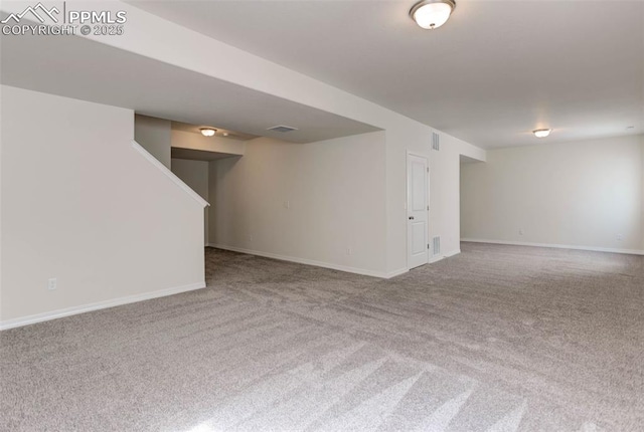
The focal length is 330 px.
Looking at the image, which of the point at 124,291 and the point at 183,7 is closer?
the point at 183,7

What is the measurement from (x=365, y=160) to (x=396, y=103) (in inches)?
38.6

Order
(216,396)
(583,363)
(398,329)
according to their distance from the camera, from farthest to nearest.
(398,329), (583,363), (216,396)

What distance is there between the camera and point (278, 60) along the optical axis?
3340 millimetres

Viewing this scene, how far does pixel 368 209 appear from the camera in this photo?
534 cm

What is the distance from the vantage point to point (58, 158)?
344cm

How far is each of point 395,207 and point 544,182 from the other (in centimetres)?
510

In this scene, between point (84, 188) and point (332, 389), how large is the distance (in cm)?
332

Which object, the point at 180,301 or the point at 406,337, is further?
the point at 180,301

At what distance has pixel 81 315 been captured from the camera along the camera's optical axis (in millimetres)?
3447

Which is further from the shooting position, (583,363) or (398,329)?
(398,329)

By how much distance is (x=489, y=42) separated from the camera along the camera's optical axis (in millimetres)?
2924

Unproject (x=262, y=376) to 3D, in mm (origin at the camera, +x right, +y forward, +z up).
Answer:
(-403, 2256, -1081)

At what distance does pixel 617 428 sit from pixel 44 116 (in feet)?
16.5

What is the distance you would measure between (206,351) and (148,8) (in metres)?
2.63

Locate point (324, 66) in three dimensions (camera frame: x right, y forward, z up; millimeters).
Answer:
(26, 3453, 1541)

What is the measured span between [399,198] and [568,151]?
520 cm

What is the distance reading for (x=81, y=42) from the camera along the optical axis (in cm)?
232

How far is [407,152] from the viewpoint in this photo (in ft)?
18.4

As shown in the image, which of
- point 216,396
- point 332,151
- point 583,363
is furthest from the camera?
point 332,151

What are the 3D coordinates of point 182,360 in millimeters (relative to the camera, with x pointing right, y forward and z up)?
(-1034, 2484, -1071)

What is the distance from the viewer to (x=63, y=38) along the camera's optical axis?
2.26m

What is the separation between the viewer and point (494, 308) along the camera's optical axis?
3.61 m
